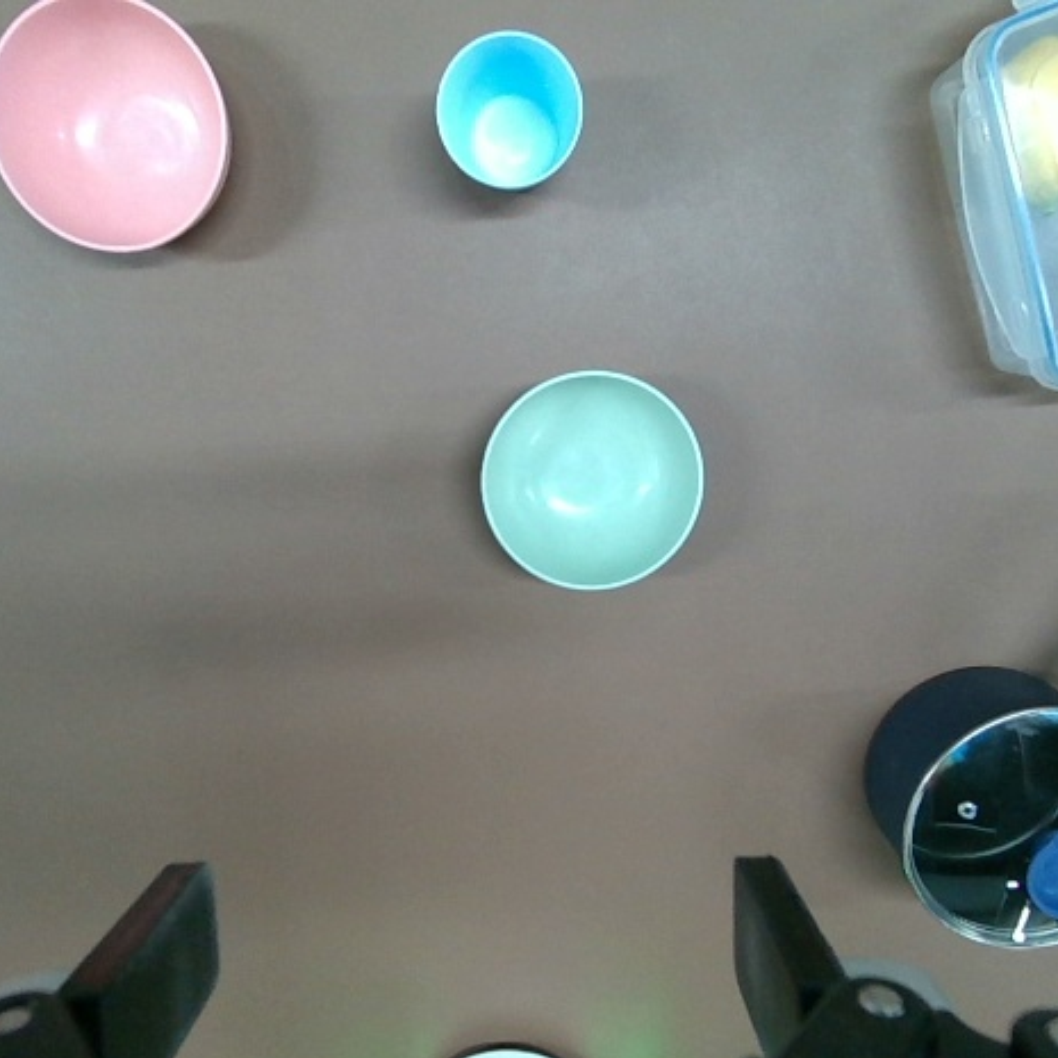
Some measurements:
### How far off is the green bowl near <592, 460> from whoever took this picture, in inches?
Estimated at 22.4 in.

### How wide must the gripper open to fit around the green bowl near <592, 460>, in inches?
Somewhere near 5.4 in.

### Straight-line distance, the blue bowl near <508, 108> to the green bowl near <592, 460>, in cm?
Approximately 21.7 cm.

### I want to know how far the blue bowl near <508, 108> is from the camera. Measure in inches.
That's 20.4 in.

